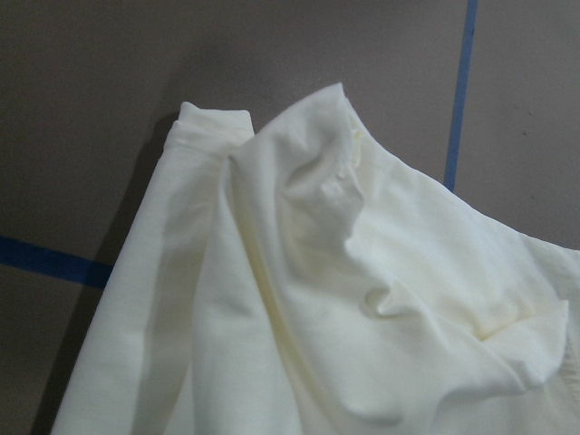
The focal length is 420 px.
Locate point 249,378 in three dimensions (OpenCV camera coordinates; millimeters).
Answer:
(-16, 62, 165)

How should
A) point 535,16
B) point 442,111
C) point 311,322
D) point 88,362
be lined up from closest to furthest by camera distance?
point 88,362 → point 311,322 → point 442,111 → point 535,16

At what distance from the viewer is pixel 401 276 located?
0.232m

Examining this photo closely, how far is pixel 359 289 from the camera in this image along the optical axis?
0.197m

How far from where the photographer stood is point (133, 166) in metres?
0.183

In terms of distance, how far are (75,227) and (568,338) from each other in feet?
1.034

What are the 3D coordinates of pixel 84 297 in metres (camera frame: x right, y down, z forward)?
(-0.082, 0.031, 0.168)

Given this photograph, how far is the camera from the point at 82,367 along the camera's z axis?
0.158m

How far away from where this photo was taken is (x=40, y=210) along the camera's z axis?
164 millimetres

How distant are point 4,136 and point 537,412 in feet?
1.086

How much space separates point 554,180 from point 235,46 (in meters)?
0.279

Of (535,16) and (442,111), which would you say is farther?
(535,16)

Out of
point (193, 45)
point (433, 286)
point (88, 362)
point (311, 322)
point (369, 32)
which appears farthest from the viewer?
point (369, 32)

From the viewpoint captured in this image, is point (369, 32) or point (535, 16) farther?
point (535, 16)

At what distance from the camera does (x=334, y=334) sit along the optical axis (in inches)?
7.28

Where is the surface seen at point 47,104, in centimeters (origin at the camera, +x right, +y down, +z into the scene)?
(-9.9, -4.7, 17.1)

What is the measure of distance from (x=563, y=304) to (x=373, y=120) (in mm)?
189

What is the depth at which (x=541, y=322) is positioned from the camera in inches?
10.89

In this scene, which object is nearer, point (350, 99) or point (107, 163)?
point (107, 163)

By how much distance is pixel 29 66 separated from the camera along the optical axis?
6.67 inches

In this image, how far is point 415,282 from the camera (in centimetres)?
23.6

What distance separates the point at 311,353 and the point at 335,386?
17 millimetres

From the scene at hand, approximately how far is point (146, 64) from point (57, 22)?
38 millimetres
